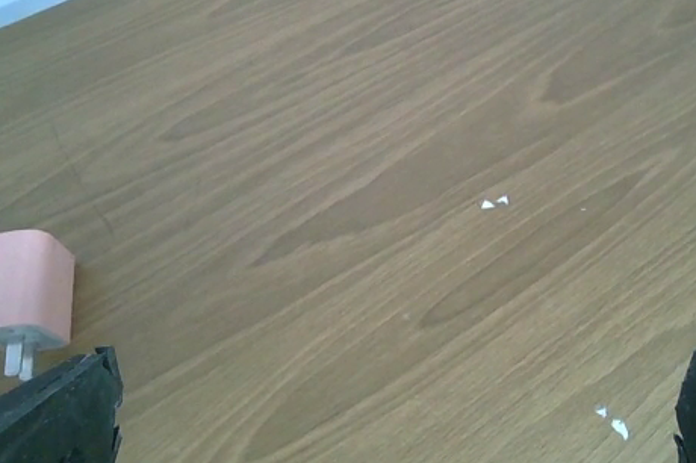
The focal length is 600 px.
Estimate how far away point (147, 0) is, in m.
0.373
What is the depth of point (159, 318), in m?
0.279
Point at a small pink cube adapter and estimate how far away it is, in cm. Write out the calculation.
Pixel: (21, 288)
Endpoints: (16, 377), (29, 230)
Span in pixels = √((29 − 16)² + (377 − 230)²) = 148 px
True span ≈ 5.9 cm
Distance from the camera = focal length × true span ÷ span in pixels = 600 × 5.9 ÷ 148 = 23.9 cm
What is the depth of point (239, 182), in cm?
31.6
